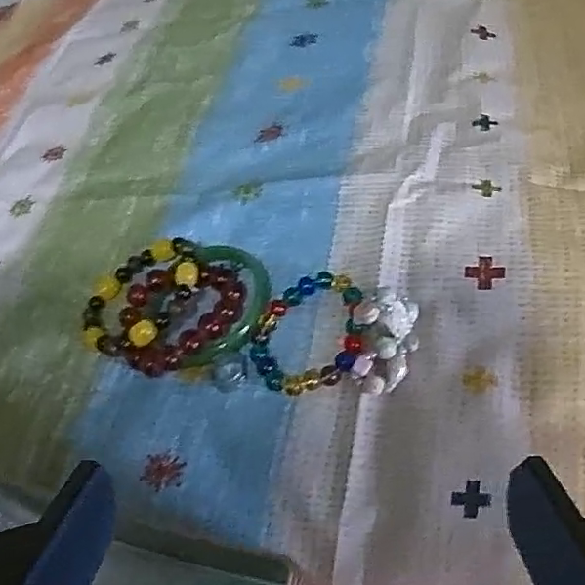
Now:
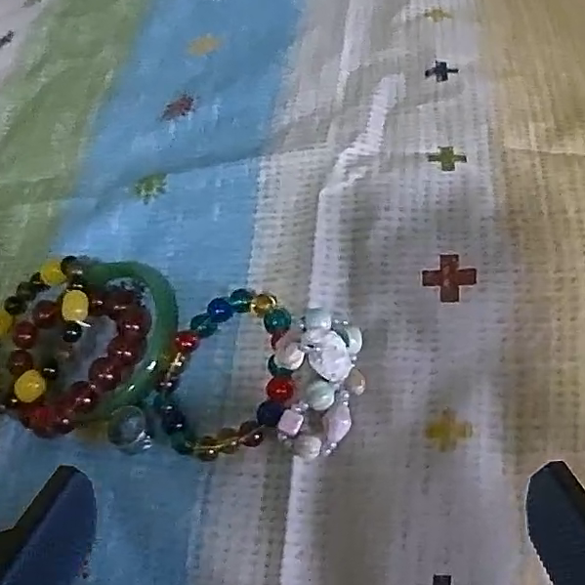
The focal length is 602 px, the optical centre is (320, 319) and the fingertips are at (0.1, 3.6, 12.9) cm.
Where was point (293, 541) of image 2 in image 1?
[358, 455]
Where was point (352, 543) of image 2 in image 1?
[403, 458]
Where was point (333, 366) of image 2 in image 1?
[398, 323]
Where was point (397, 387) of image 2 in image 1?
[442, 348]
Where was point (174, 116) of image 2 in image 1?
[266, 139]
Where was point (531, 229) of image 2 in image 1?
[548, 242]
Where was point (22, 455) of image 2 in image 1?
[125, 392]
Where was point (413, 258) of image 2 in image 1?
[458, 257]
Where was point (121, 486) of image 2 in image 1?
[215, 415]
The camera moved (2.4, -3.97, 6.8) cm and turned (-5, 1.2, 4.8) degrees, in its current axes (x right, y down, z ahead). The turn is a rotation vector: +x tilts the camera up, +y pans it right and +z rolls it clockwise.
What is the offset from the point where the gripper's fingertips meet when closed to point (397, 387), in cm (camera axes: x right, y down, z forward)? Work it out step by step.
In image 1: (442, 348)
Lens distortion: small
With the camera's turn undone = (442, 348) rotated by (5, -1.2, -4.8) degrees = (429, 286)
Parallax in y = 286 - 387 = -101 px
Pixels from centre = 286 - 319 = -33 px
Depth = (focal length · move down - pixels from centre · move ahead) / parallax = (602 · (-3.97) - (-33) · 6.8) / (-101) = (-2389.94 - (-224.4)) / (-101) = -2165.54 / (-101) = 21.4 cm
Right of the camera = (x - centre x) · depth / focal length = (397 - 320) · 21.4 / 602 = 2.7 cm
Down from the camera = (y - centre y) · depth / focal length = (387 - 319) · 21.4 / 602 = 2.4 cm
From the fingertips = (right, down, depth) - fingertips = (2.7, 2.4, 21.4) - (0.1, 3.6, 12.9) = (2.6, -1.2, 8.5) cm
Would the fingertips close on that exact spot? no
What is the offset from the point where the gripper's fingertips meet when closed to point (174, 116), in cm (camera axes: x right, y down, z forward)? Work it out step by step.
In image 1: (266, 139)
Lens distortion: too large to triangulate
Depth by eye ≈ 30.6 cm
Right of the camera ≈ -7.9 cm
Down from the camera ≈ -11.0 cm
From the fingertips = (right, down, depth) - fingertips = (-7.9, -11.0, 30.6) - (0.1, 3.6, 12.9) = (-8.0, -14.6, 17.7) cm
Would the fingertips close on that exact spot? no
